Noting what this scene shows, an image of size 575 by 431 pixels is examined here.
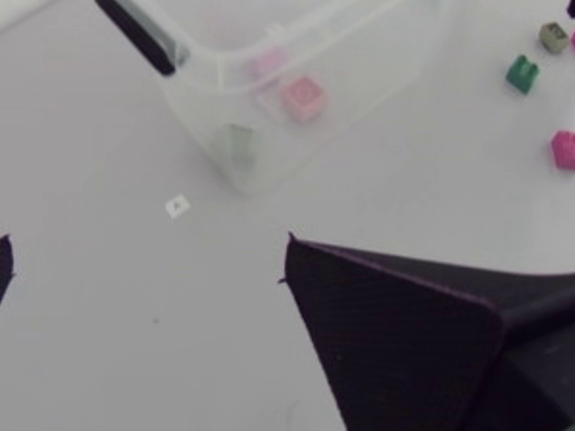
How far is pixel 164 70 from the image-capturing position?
21.6 cm

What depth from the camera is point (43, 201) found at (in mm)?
350

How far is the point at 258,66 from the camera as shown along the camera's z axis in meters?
0.20

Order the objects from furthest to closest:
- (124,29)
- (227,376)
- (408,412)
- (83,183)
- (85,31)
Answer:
(85,31) > (83,183) > (227,376) > (124,29) > (408,412)

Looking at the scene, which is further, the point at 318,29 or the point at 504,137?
the point at 504,137

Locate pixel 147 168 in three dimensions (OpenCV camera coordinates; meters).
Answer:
(-0.124, -0.041, 0.372)

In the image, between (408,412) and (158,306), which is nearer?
(408,412)

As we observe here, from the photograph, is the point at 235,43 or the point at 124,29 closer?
the point at 124,29

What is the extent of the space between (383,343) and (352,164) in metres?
0.31

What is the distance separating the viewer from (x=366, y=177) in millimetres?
375

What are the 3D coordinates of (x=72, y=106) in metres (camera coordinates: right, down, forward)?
(-0.221, -0.111, 0.400)

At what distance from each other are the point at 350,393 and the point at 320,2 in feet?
1.54

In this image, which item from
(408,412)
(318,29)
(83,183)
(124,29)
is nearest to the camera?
(408,412)

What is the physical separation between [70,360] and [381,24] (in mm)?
330

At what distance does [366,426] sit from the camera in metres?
0.08

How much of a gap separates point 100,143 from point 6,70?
194 mm

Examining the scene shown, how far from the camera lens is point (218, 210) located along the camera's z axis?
0.36 meters

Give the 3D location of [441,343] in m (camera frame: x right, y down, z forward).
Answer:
(0.024, 0.020, 0.062)

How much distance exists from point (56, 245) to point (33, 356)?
100 millimetres

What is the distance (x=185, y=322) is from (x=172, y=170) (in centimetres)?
13.6

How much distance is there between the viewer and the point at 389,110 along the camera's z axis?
40.8 cm

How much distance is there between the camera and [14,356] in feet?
0.94

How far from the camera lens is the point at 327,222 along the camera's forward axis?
356 millimetres
